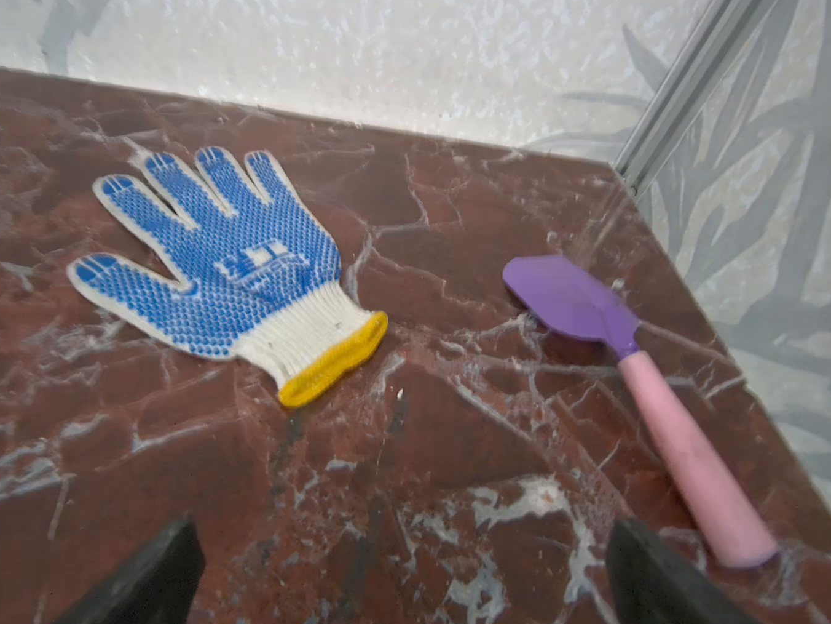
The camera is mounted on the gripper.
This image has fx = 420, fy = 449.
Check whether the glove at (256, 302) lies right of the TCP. Nope.
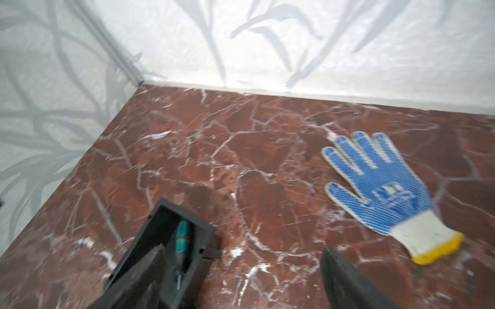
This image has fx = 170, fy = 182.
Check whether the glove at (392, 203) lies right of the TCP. Yep.
